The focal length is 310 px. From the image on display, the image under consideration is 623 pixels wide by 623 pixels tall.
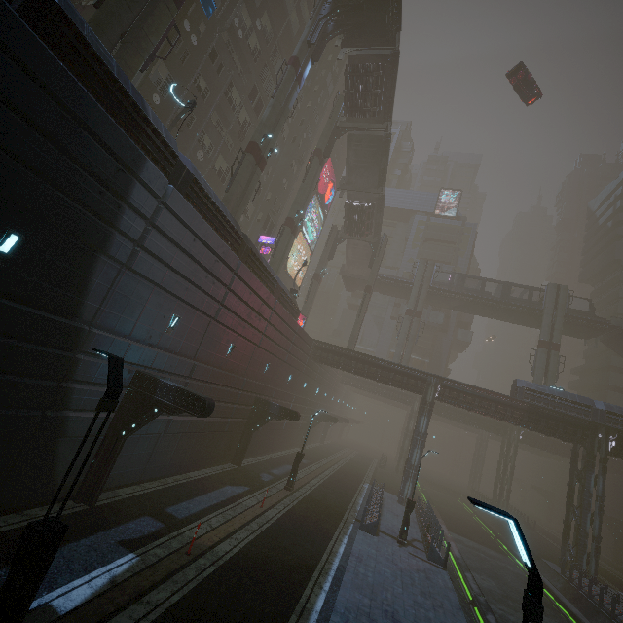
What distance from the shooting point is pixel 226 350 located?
1862cm

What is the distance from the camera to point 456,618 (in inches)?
495

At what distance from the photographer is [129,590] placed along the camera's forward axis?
8.22 metres

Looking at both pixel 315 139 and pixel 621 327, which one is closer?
pixel 621 327

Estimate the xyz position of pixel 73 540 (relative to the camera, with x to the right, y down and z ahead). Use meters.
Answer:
(-7.11, 6.85, 9.30)

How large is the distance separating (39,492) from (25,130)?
35.7ft

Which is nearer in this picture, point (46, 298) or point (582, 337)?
point (46, 298)

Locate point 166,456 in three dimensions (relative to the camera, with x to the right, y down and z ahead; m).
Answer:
(-7.37, 7.37, 15.88)

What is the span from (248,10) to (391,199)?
48.3 metres

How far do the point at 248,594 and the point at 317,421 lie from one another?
3017 centimetres

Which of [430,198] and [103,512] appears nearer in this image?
[103,512]

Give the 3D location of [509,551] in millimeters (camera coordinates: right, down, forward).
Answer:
(18472, 22375, 29047)

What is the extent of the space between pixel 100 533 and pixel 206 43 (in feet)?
107

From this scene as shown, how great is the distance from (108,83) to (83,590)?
46.1 feet

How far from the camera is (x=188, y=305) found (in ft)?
47.8

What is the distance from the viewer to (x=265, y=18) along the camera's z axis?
3100 centimetres

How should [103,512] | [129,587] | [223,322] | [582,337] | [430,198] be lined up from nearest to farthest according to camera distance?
1. [129,587]
2. [103,512]
3. [223,322]
4. [582,337]
5. [430,198]

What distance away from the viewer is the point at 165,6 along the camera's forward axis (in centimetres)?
1445

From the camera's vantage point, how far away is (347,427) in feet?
258

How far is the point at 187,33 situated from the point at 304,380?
3185cm

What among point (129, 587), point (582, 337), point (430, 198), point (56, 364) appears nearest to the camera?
point (129, 587)

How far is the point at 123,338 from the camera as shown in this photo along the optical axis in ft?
38.2

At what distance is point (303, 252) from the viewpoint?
167 feet
